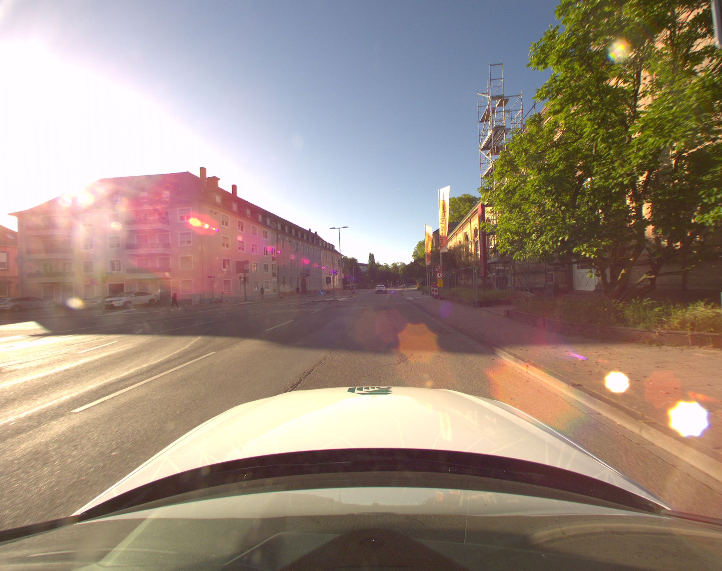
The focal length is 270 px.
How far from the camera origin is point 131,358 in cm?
616

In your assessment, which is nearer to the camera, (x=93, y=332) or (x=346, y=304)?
(x=93, y=332)

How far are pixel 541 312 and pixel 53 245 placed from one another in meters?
48.5

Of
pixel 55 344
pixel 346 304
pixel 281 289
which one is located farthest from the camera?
pixel 281 289

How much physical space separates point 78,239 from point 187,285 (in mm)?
14523

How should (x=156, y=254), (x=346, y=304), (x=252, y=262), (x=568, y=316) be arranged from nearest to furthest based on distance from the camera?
1. (x=568, y=316)
2. (x=346, y=304)
3. (x=156, y=254)
4. (x=252, y=262)

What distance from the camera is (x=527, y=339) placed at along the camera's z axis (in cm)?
642

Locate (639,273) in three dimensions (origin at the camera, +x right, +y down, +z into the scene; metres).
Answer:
(7.14, -0.27, 7.06)

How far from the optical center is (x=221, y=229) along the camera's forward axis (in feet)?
108

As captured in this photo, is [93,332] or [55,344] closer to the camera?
[55,344]

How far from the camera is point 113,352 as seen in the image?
269 inches

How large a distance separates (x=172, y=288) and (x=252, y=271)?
1044 centimetres

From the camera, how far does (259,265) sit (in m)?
40.9

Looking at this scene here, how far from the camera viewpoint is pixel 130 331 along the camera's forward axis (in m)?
10.7

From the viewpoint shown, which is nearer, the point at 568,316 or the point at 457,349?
the point at 457,349

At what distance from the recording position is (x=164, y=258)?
30.5 meters

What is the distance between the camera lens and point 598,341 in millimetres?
5782

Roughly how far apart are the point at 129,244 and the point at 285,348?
3547 centimetres

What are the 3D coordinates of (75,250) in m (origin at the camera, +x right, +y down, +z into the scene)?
(-34.00, -3.85, 31.56)

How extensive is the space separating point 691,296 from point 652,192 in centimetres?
409

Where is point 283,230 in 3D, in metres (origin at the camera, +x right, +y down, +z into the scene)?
(-15.47, -9.89, 50.97)

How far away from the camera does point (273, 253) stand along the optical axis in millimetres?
45211

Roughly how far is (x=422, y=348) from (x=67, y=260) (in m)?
44.3
